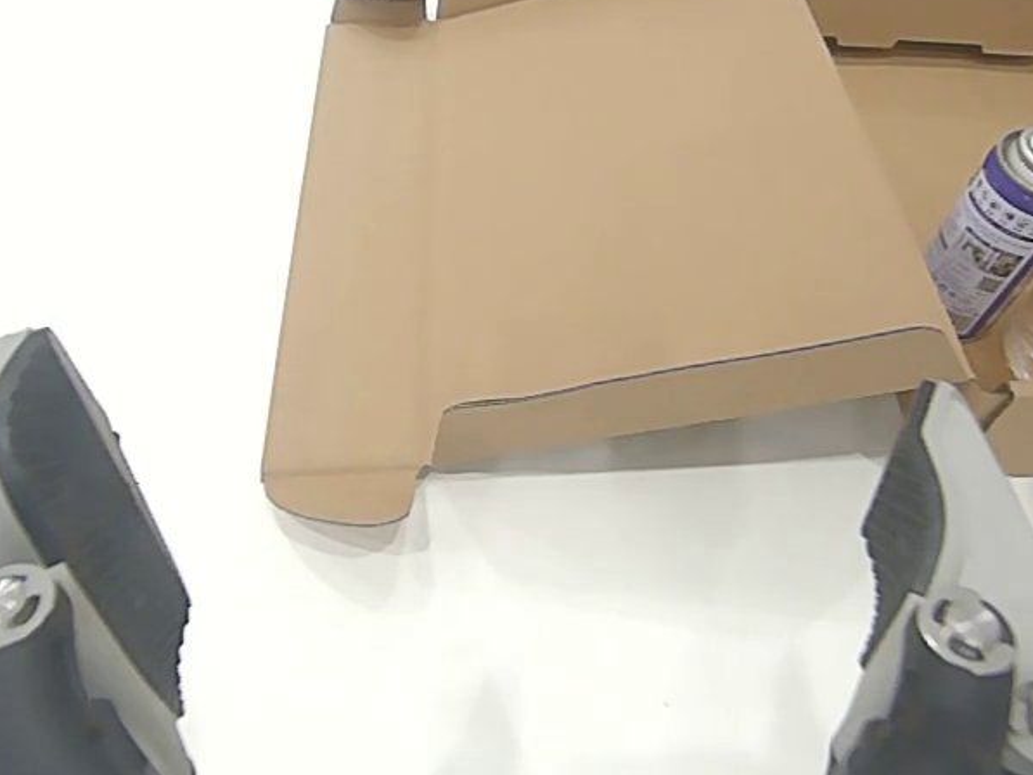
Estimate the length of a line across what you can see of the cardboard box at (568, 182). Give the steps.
Actual size: about 26.8 cm
Opposite edges: (293, 251), (852, 111)
Apparent size = sqrt((852 - 293)^2 + (251 - 111)^2) = 576 px
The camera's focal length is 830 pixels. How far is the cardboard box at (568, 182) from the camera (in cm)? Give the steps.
Depth = focal length * actual size / apparent size = 830 * 26.8 / 576 = 38.6 cm
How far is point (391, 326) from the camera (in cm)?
36.8
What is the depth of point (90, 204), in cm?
41.5
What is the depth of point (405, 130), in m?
0.445
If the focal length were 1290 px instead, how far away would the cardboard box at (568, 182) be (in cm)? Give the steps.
Depth = focal length * actual size / apparent size = 1290 * 26.8 / 576 = 60.0 cm
